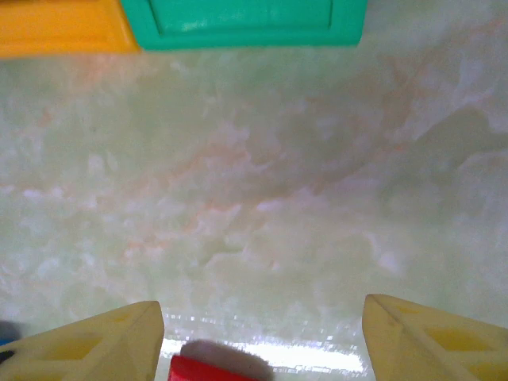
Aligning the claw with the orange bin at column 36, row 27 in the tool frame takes five inches left and three inches up.
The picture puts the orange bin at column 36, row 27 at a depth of seven inches.
